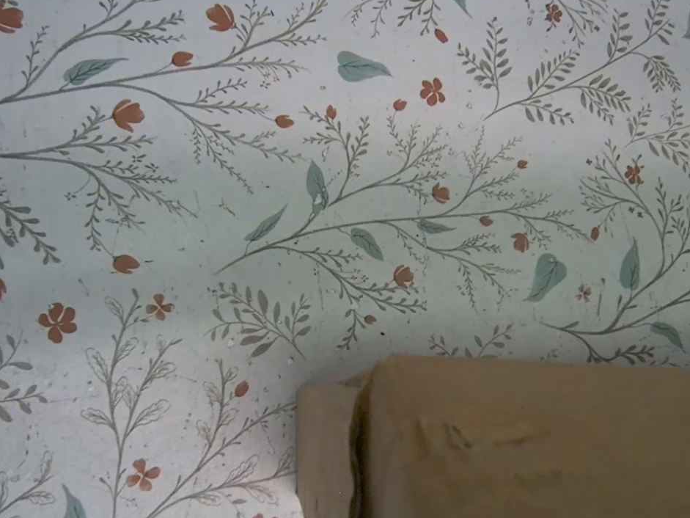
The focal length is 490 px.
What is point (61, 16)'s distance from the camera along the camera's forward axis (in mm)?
282

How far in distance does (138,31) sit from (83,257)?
0.120 m

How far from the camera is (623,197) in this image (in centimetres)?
31.5

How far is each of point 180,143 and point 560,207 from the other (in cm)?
22.5

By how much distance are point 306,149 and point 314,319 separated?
9.0 cm

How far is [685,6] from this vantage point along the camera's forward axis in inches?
14.28

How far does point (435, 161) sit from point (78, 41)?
7.89 inches

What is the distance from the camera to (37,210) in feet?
0.838

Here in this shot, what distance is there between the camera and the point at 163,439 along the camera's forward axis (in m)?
0.237

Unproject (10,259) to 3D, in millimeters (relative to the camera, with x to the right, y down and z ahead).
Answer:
(-159, 2, 248)

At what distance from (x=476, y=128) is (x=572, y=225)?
82mm

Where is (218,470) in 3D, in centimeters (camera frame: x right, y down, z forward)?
(-6.1, 9.8, 23.7)

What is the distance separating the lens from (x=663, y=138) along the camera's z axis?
1.088 ft

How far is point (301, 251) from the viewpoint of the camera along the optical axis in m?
0.272

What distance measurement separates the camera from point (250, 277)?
0.264m

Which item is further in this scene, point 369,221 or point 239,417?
point 369,221

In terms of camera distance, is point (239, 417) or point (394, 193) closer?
point (239, 417)

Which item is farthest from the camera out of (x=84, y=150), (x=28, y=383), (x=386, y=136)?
(x=386, y=136)

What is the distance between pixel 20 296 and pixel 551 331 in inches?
11.03

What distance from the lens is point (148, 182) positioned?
26.8 cm

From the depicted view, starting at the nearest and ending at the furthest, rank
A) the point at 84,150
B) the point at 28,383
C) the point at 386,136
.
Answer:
the point at 28,383, the point at 84,150, the point at 386,136

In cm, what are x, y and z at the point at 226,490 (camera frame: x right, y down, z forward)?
(-5.7, 10.7, 23.6)

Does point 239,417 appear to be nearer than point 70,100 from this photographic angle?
Yes
